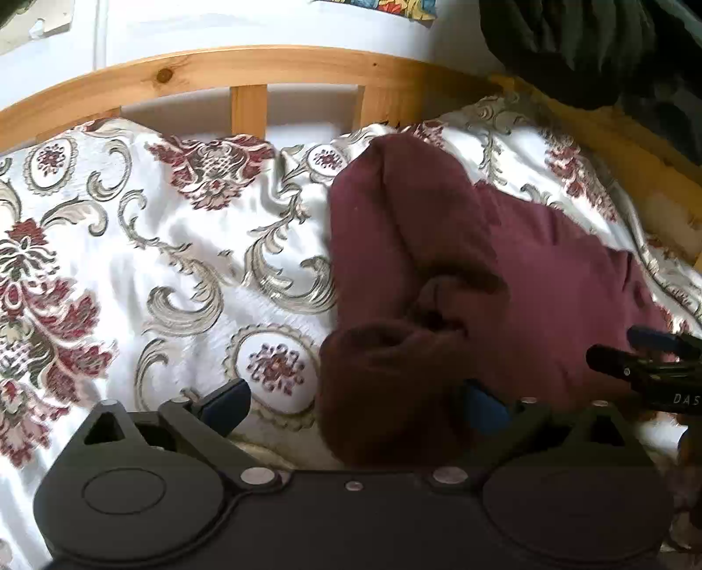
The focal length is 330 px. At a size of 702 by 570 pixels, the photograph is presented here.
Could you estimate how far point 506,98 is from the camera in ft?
1.37

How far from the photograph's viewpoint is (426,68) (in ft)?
1.41

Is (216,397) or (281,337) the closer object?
(216,397)

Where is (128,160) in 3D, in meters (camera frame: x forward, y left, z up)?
(0.261, 0.239, 0.149)

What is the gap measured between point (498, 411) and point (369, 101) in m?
0.47

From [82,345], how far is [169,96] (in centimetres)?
31.1

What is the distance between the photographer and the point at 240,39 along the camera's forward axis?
0.33m

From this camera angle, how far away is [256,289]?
0.25 meters

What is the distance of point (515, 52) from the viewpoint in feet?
0.89

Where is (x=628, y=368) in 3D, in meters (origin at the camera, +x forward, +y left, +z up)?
(0.159, -0.182, -0.045)

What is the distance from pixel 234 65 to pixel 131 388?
14.52 inches

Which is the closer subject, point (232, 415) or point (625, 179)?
point (232, 415)

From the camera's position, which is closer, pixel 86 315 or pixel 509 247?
pixel 86 315

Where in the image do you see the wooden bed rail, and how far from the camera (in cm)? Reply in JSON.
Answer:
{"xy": [246, 70], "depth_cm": 31.5}

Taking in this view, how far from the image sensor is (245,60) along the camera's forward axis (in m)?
0.31

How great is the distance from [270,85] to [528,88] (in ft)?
1.78

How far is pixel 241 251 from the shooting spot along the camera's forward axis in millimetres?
262

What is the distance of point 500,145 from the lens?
15.71 inches
